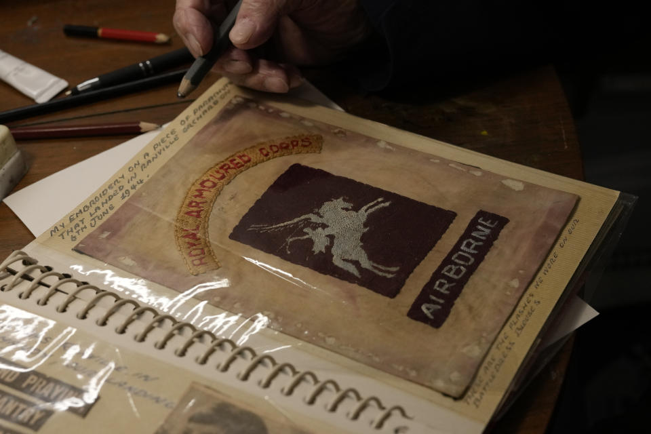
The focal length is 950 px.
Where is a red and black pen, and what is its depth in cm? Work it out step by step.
Pixel: (114, 34)
Opposite edges: (63, 28), (169, 38)
Size in the image = √((169 − 63)² + (38 − 28)²) = 106 px
Physical size ≈ 7.0 cm
Depth = focal length × physical size / size in the image = 950 × 7.0 / 106 = 62.7 cm
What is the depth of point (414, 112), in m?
0.56
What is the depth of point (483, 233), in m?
0.47
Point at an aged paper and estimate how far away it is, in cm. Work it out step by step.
Pixel: (356, 266)
Opposite edges: (129, 198), (532, 276)
Size in the image = √((532 − 129)² + (276 − 198)²) = 410 px
Physical size ≈ 20.4 cm
Depth = focal length × physical size / size in the image = 950 × 20.4 / 410 = 47.3 cm
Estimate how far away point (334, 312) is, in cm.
44.0
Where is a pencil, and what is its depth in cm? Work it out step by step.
Pixel: (81, 130)
Opposite edges: (12, 133), (159, 126)
Size in the image = √((159 − 12)² + (133 − 126)²) = 147 px
Physical size ≈ 8.5 cm
Depth = focal length × physical size / size in the image = 950 × 8.5 / 147 = 54.9 cm
